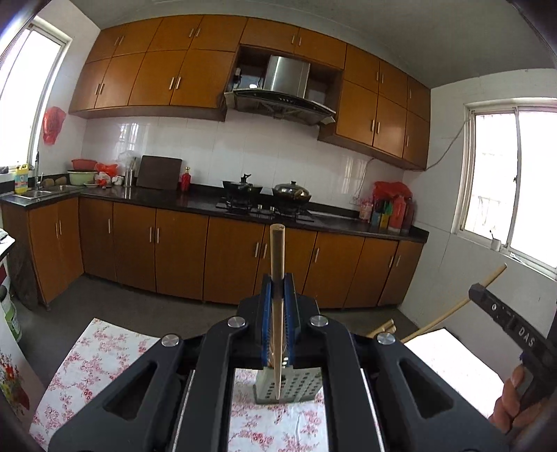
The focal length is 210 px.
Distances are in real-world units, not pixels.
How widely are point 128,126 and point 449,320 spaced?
3.367 m

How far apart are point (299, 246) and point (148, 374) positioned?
1443 millimetres

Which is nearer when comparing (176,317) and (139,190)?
(176,317)

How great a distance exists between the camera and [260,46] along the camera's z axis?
1.243 meters

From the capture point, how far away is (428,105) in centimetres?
158.0

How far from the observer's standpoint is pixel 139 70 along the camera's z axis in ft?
3.635

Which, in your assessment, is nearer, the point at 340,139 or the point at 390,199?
the point at 340,139

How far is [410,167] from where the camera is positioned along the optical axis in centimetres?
186.5

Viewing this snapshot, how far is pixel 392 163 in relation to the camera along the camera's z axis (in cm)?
197.3

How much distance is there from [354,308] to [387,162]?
151.5 centimetres

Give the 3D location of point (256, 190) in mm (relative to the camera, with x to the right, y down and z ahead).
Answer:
(-154, -259, 1529)

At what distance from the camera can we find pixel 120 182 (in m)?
1.541

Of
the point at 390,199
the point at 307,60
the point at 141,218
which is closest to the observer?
the point at 141,218

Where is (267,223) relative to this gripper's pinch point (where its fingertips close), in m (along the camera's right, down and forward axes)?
(-0.064, -0.054, 1.263)

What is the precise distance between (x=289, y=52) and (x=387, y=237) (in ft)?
5.586

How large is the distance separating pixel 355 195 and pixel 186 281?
5.658 ft

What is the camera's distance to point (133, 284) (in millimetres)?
1341

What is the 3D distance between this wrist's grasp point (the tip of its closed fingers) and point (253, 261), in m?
1.341

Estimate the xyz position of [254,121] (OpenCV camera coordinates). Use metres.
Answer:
(-0.208, -0.925, 1.730)

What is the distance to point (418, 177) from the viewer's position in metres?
1.849

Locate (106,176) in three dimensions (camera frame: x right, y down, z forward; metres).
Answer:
(-1.555, -0.449, 1.445)

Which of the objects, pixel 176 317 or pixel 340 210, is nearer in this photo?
pixel 176 317

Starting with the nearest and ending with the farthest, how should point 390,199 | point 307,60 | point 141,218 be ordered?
point 141,218, point 307,60, point 390,199

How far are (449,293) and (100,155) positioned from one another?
347.4cm

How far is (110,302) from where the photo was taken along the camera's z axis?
1.142m

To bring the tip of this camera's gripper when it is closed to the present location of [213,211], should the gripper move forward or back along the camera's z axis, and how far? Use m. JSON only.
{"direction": "forward", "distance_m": 1.187}

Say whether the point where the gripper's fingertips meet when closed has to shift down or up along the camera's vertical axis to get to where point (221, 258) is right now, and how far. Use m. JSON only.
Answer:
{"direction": "down", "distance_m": 0.186}
